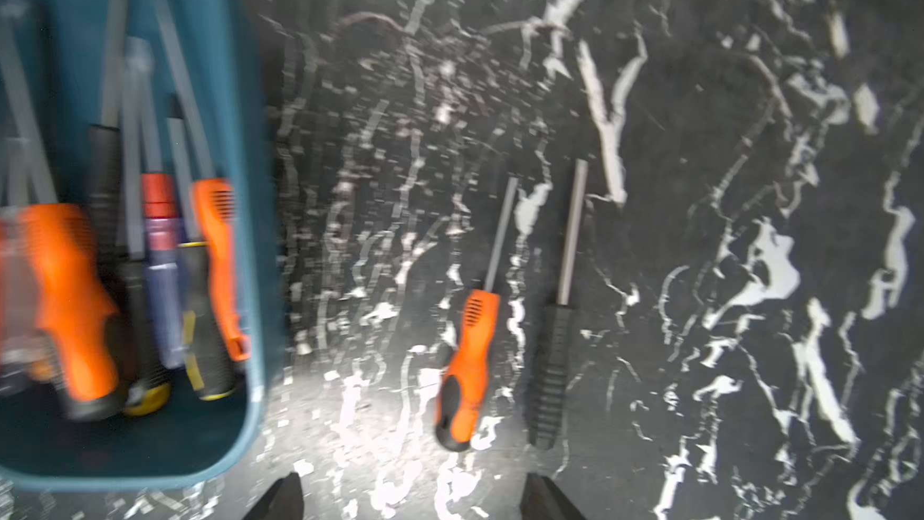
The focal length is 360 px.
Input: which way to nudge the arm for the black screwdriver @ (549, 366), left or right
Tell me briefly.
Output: Relative to my fingers, the black screwdriver @ (549, 366) is on my right.
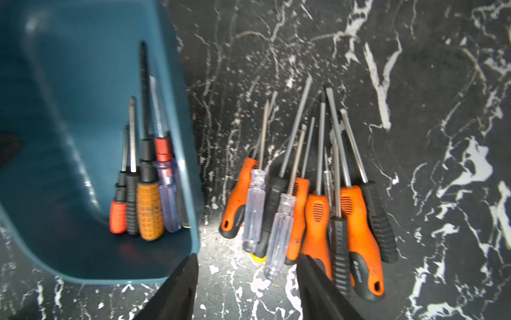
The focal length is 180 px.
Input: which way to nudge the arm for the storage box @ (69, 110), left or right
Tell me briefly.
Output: Relative to my fingers, the storage box @ (69, 110) is on my left.
